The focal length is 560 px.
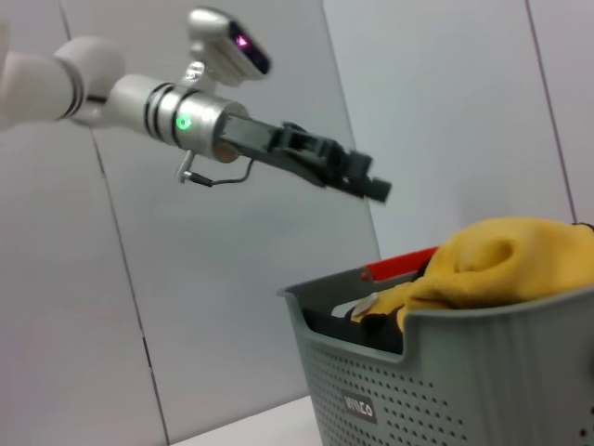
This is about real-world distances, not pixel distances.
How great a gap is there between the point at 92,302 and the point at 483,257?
0.54 metres

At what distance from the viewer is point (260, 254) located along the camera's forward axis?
0.83m

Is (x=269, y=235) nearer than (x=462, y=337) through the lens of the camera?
No

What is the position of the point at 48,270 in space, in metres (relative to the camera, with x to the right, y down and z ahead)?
(-0.323, 0.059, 0.721)

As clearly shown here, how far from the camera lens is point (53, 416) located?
711 mm

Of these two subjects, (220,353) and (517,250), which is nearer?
(517,250)

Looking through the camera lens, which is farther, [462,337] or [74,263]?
[74,263]

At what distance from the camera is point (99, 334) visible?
29.06 inches

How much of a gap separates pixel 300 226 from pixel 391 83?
0.25m

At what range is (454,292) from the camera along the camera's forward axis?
14.38 inches

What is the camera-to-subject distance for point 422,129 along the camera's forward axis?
0.77 meters

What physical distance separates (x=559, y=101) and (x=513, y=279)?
0.30 metres

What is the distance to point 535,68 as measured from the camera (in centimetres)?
59.3

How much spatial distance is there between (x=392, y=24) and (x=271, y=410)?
22.35 inches

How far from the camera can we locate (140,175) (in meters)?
0.77

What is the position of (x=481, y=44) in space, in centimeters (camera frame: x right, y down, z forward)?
(20.5, -20.7, 65.1)

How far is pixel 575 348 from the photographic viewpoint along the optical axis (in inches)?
12.86
